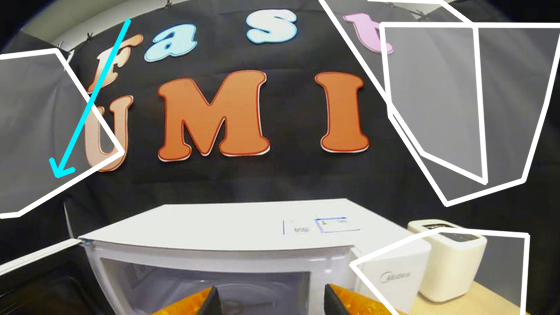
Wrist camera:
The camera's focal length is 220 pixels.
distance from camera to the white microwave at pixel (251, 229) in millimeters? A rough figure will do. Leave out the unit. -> 254
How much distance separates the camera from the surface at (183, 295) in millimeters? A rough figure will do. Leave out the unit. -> 327
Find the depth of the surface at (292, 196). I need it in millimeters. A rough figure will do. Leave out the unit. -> 641
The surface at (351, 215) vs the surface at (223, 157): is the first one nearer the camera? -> Yep
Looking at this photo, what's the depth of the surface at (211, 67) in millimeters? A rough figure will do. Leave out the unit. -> 666
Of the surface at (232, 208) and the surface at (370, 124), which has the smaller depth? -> surface at (232, 208)
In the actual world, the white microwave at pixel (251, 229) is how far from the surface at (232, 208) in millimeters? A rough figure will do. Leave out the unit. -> 148
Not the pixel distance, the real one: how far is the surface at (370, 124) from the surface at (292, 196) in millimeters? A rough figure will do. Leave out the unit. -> 370
